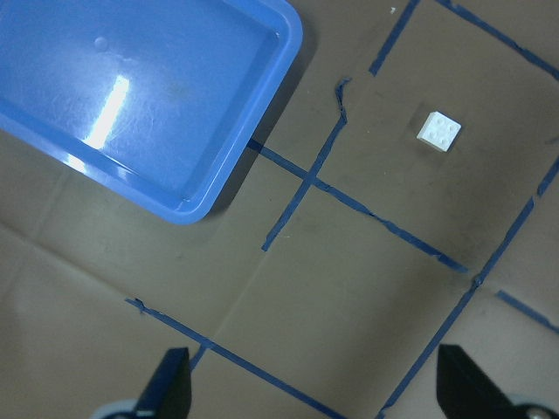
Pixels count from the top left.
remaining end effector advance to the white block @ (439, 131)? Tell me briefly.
About 0.296 m.
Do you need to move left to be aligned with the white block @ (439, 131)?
No
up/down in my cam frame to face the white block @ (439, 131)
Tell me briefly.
Up.
